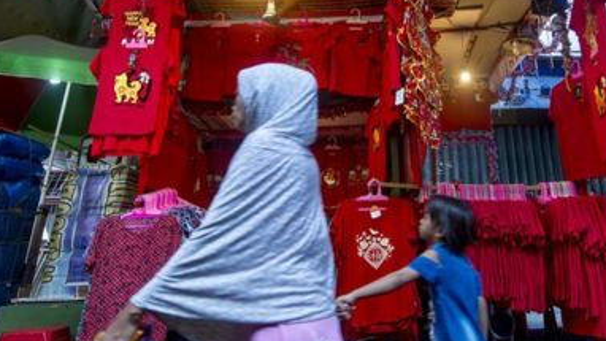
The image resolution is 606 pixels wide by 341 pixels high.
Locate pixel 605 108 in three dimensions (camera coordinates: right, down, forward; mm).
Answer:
(2749, -560, 3443)

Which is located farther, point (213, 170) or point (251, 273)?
point (213, 170)

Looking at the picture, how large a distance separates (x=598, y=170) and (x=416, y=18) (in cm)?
238

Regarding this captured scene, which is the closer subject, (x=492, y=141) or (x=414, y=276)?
(x=414, y=276)

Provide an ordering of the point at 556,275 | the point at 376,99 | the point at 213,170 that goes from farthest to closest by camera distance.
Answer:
the point at 213,170 → the point at 376,99 → the point at 556,275

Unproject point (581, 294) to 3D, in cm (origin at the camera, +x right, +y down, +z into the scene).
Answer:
(248, 111, 349)

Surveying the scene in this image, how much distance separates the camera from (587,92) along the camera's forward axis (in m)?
3.75

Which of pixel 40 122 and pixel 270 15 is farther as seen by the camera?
pixel 40 122

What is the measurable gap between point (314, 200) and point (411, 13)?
10.8 ft

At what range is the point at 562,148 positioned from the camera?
166 inches

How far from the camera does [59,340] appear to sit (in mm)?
4548

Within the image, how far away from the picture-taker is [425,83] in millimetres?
4196

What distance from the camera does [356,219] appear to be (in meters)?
3.98

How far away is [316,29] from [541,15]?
114 inches

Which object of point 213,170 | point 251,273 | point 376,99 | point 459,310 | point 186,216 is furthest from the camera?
point 213,170

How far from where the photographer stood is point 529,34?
18.9ft

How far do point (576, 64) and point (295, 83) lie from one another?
396 cm

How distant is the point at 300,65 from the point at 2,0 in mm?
3977

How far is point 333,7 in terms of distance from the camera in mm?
5778

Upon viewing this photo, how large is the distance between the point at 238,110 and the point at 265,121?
145 mm

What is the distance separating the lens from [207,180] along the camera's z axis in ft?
23.1

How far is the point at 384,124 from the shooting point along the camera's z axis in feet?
15.1

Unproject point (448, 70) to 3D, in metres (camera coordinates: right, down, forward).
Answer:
(2.70, -1.86, 7.50)
